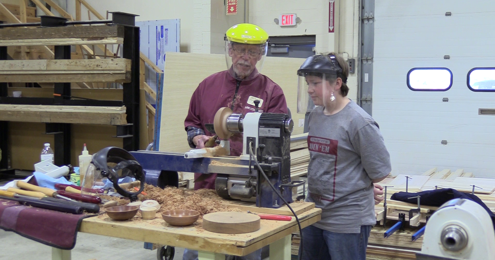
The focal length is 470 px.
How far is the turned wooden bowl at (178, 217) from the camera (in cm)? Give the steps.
Edges: (161, 216), (199, 216)
Real size ≈ 13.7 cm
Size in the image = 199 - 161 = 38 px
Depth = focal length × real size / size in the image = 470 × 13.7 / 38 = 169.4 cm
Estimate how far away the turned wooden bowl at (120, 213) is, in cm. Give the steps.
Edges: (105, 211), (137, 211)
Real size ≈ 12.5 cm
Size in the image = 137 - 105 = 32 px
Depth = focal length × real size / size in the image = 470 × 12.5 / 32 = 183.6 cm
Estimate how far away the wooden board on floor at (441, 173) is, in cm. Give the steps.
Edges: (430, 178), (450, 170)
Real size ≈ 22.6 cm
Size in the image = √((450 - 430)² + (178 - 170)²) = 22 px
Depth = focal length × real size / size in the image = 470 × 22.6 / 22 = 482.8 cm
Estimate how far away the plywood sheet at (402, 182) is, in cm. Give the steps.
Edges: (391, 181), (426, 181)
Real size ≈ 31.1 cm
Size in the image = 426 - 391 = 35 px
Depth = focal length × real size / size in the image = 470 × 31.1 / 35 = 417.6 cm
